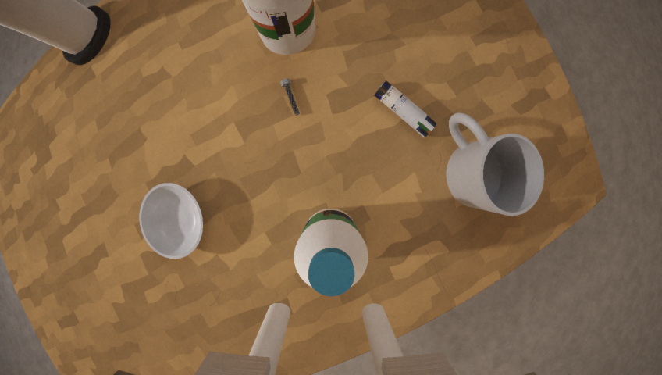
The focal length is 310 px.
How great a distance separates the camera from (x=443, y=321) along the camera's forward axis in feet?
3.140

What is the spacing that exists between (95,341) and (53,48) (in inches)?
18.58

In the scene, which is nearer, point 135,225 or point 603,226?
point 135,225

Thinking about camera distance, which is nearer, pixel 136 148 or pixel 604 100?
pixel 136 148

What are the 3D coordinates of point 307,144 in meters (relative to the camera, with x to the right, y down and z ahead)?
(-0.024, -0.046, 0.320)

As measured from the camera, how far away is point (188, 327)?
0.328 m

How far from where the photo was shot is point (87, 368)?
1.086 feet

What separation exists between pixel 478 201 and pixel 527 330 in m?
1.111

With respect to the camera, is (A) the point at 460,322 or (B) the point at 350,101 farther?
(A) the point at 460,322

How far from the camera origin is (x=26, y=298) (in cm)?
32.7

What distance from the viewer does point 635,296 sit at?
966 mm

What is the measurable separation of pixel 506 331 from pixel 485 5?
113.4 cm

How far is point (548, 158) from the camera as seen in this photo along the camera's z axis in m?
0.322

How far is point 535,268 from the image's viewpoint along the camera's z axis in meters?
0.953

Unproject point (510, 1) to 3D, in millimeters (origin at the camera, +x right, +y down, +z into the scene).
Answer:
(245, -254, 314)

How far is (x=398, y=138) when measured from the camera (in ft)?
1.051

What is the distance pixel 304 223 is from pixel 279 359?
0.574 ft

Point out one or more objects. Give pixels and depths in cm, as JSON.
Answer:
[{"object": "bottle", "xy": [330, 258], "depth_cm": 18.9}, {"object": "bowl", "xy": [171, 220], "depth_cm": 31.8}, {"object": "battery", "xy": [405, 108], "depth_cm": 29.9}, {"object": "mug", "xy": [501, 170], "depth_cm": 31.8}, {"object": "bolt", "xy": [290, 94], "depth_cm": 31.1}]
